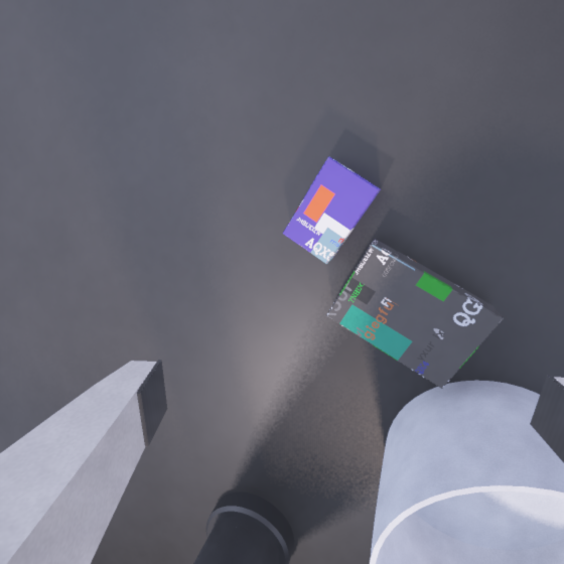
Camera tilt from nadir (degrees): 23
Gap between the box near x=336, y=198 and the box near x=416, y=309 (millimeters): 16
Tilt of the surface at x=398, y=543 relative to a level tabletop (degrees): 87
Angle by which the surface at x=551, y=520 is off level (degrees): 0
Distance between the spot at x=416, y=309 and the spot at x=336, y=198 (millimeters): 89
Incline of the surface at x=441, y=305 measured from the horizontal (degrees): 0
